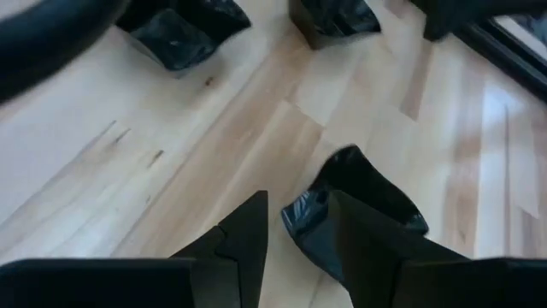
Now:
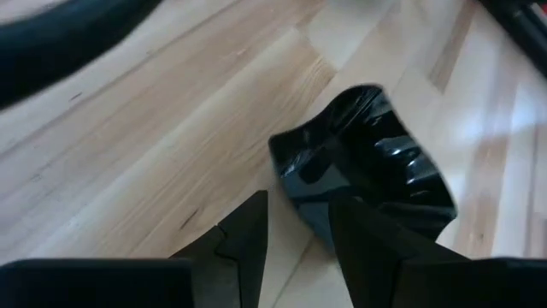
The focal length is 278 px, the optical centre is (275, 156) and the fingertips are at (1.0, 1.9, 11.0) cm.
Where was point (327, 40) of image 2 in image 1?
[312, 104]
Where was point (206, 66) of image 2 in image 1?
[227, 152]
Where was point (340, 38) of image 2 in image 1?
[322, 99]
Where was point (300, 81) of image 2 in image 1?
[297, 145]
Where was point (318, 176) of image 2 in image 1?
[321, 219]
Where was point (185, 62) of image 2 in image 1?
[214, 152]
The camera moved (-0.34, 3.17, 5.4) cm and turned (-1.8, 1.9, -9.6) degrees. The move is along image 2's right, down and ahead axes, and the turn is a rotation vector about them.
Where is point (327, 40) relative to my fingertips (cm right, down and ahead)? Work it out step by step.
In image 1: (312, 104)
Lens distortion: small
With the camera's turn undone = (312, 104) rotated by (1.8, -1.9, 9.6) degrees = (312, 101)
Parallax in y = 101 - 40 = 61 px
Pixels from centre = 101 - 156 = -55 px
Depth = (focal length * move down - pixels from centre * move ahead) / parallax = (278 * 3.17 - (-55) * 5.4) / 61 = (881.26 - (-297)) / 61 = 1178.26 / 61 = 19.3 cm
Right of the camera = (x - centre x) * depth / focal length = (327 - 275) * 19.3 / 278 = 3.6 cm
Down from the camera = (y - centre y) * depth / focal length = (40 - 156) * 19.3 / 278 = -8.1 cm
From the fingertips = (right, down, depth) - fingertips = (3.6, -8.1, 19.3) - (1.0, 1.9, 11.0) = (2.6, -10.0, 8.3) cm
If I closed now, would that point be between the fingertips? no
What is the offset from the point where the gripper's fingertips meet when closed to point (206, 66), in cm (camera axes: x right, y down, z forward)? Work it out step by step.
In image 1: (227, 152)
Lens distortion: small
With the camera's turn undone = (227, 152) rotated by (1.8, -1.9, 9.6) degrees = (220, 134)
Parallax in y = 134 - 66 = 68 px
Pixels from centre = 134 - 156 = -22 px
Depth = (focal length * move down - pixels from centre * move ahead) / parallax = (278 * 3.17 - (-22) * 5.4) / 68 = (881.26 - (-118.8)) / 68 = 1000.06 / 68 = 14.7 cm
Right of the camera = (x - centre x) * depth / focal length = (206 - 275) * 14.7 / 278 = -3.6 cm
Down from the camera = (y - centre y) * depth / focal length = (66 - 156) * 14.7 / 278 = -4.8 cm
From the fingertips = (right, down, depth) - fingertips = (-3.6, -4.8, 14.7) - (1.0, 1.9, 11.0) = (-4.6, -6.7, 3.7) cm
If I closed now, would that point be between the fingertips? no
